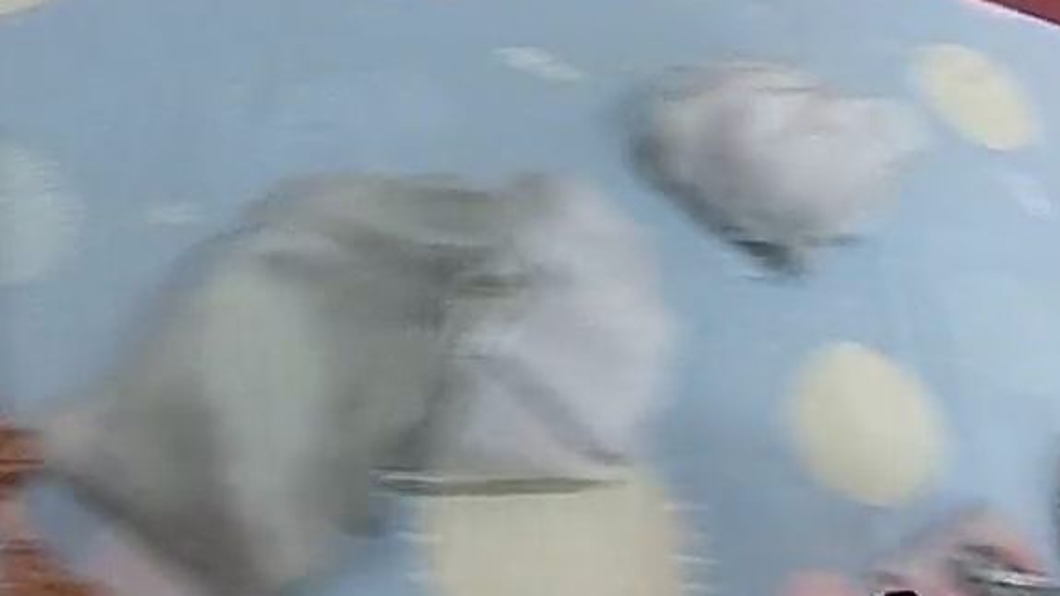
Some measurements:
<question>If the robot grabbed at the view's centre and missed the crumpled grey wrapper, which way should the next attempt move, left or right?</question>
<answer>Left</answer>
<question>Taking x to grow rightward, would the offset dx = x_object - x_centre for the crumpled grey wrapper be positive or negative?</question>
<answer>Negative</answer>
